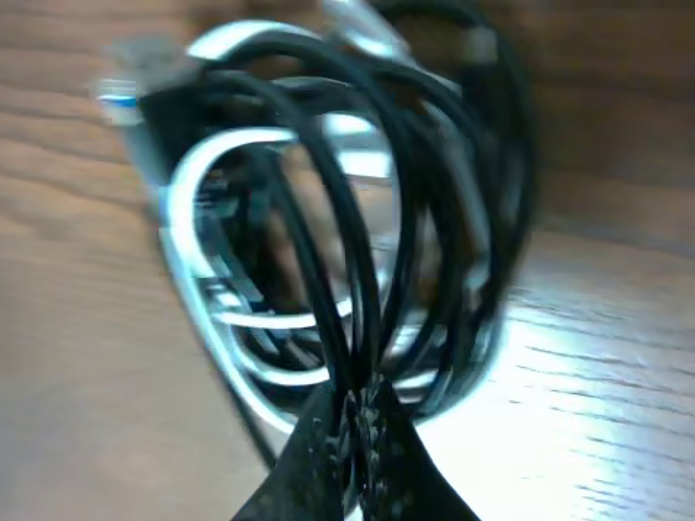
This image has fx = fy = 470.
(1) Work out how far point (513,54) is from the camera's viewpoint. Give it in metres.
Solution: Point (513,54) sits about 0.105 metres away.
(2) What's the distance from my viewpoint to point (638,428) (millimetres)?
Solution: It's roughly 117 millimetres from the lens.
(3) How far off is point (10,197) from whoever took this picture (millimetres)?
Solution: Its depth is about 186 millimetres.
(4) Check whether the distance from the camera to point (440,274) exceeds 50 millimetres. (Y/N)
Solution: Y
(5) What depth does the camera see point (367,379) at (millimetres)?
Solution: Roughly 91 millimetres.
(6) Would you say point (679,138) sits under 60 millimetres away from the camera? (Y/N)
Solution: N
